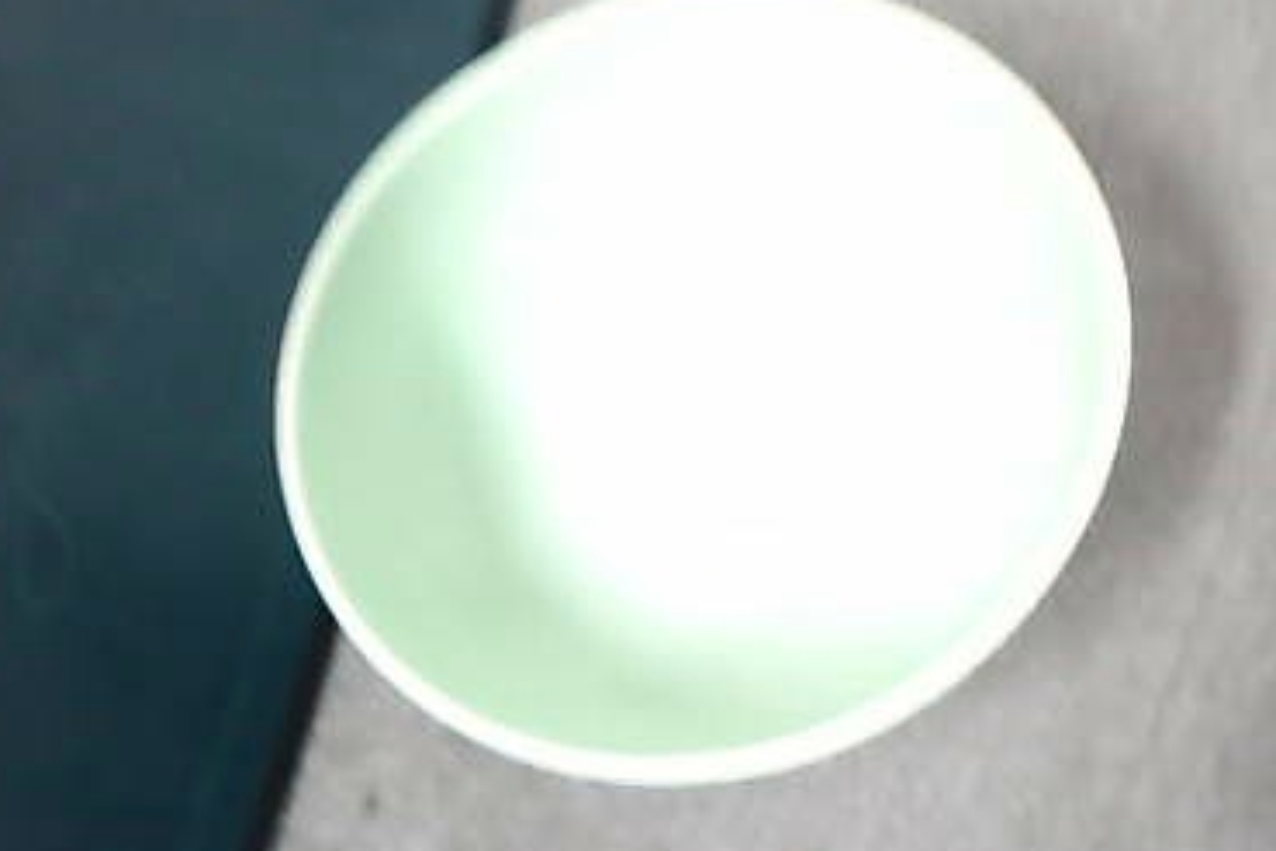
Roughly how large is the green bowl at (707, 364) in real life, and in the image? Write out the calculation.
Physical size ≈ 13.6 cm
Edges: (306, 552), (1103, 210)
Apparent size = √((1103 − 306)² + (552 − 210)²) = 867 px
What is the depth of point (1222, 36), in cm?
30.3
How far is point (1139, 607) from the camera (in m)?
0.276
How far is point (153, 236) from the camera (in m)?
0.339
